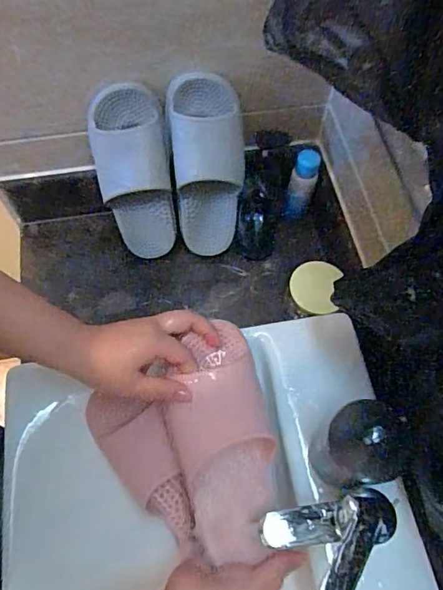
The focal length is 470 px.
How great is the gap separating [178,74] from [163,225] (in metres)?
0.22

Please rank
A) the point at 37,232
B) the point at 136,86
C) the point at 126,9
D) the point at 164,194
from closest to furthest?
the point at 126,9, the point at 136,86, the point at 164,194, the point at 37,232

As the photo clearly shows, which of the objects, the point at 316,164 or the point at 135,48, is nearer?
the point at 135,48

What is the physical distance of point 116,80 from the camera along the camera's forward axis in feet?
1.98

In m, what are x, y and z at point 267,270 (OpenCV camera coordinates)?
(0.077, -0.041, 0.775)

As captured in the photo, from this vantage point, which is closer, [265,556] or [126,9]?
[265,556]

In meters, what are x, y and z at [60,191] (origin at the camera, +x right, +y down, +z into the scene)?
(-0.257, -0.165, 0.750)

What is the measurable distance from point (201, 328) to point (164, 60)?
14.00 inches

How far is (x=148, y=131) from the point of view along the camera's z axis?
63.7 cm

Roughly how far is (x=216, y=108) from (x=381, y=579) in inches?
23.23

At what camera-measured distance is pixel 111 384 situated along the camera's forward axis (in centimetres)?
44.5

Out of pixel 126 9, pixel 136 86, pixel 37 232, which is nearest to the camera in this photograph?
pixel 126 9

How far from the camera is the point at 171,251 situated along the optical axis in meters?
0.77

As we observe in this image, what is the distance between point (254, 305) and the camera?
776 mm

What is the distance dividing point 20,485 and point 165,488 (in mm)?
172

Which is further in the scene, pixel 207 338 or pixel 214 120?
pixel 214 120

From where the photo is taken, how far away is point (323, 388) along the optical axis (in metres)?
0.56

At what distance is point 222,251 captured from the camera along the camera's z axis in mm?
771

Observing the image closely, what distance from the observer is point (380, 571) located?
480 mm

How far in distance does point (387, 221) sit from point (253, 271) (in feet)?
0.73

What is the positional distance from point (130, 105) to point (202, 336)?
0.34 m

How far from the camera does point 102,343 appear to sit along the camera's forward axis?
1.437ft

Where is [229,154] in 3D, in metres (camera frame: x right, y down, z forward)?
(0.012, -0.194, 0.651)
